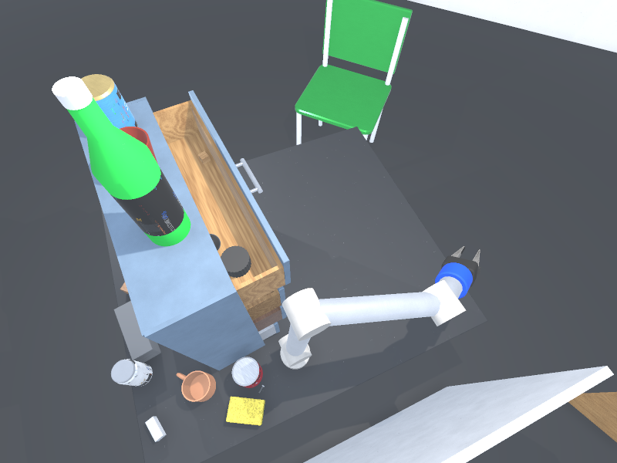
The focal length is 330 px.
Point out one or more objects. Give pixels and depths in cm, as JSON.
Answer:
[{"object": "bottle", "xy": [126, 167], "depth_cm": 41.4}, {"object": "sponge", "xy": [245, 410], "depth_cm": 91.2}, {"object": "mug", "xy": [197, 386], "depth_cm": 96.9}, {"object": "jar", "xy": [131, 373], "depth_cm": 86.5}]

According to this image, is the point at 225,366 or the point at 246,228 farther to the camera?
the point at 225,366

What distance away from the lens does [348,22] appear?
1.674m

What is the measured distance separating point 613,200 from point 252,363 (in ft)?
8.115

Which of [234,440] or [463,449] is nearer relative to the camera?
[463,449]

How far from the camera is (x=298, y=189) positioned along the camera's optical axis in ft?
4.296

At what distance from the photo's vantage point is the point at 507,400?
86.2cm

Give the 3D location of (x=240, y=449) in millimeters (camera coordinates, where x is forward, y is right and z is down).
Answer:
(1427, -295, 941)

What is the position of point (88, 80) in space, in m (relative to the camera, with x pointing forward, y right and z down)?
(0.618, -0.412, -0.282)

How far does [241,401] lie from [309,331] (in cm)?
48.8

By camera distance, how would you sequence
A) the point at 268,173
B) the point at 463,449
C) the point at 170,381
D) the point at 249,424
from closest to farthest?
the point at 463,449 → the point at 249,424 → the point at 170,381 → the point at 268,173

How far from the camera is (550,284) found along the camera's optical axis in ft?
5.978

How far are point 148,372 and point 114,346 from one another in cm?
82.8

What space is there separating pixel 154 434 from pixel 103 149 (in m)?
0.832

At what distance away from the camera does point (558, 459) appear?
1443mm

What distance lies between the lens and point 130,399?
4.936ft

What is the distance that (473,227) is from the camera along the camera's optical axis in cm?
197.8

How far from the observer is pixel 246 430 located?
3.032ft
